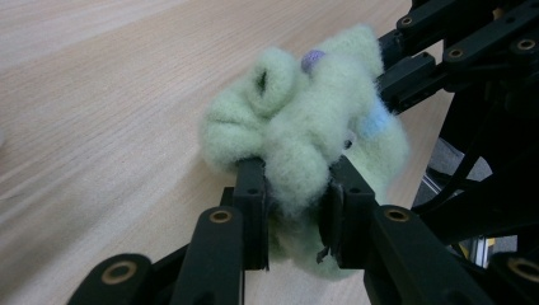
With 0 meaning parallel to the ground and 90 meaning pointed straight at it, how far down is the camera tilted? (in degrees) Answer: 54
